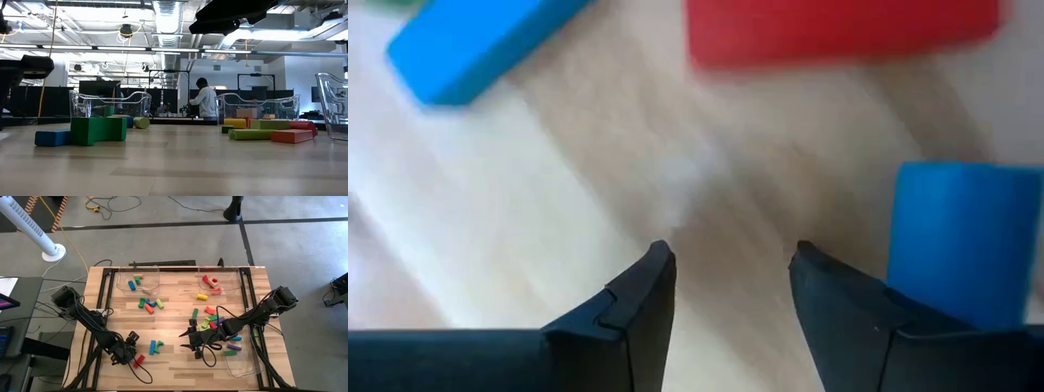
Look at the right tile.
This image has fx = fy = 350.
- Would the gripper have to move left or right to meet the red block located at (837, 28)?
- Right
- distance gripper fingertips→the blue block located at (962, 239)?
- 59 mm
